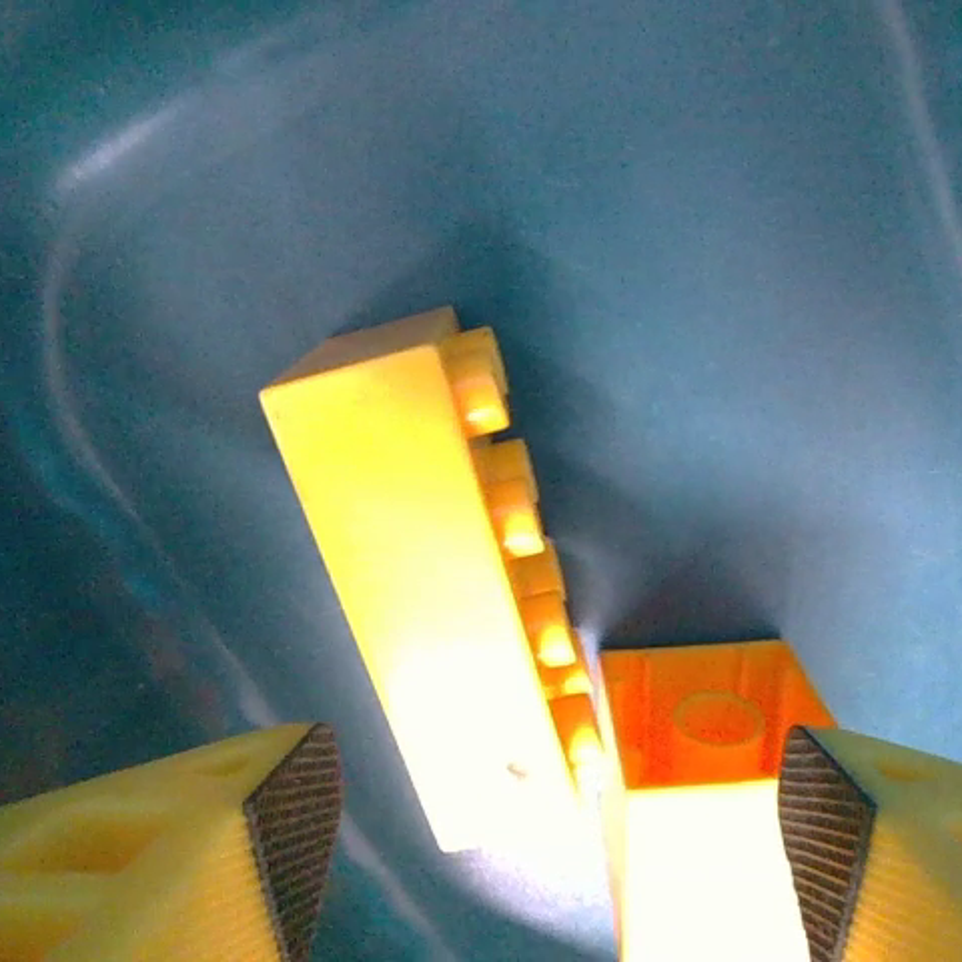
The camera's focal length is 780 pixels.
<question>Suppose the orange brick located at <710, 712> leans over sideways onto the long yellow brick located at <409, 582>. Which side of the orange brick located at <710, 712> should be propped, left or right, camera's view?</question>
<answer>left</answer>
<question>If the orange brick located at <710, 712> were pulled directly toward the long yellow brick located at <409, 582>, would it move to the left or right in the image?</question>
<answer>left</answer>
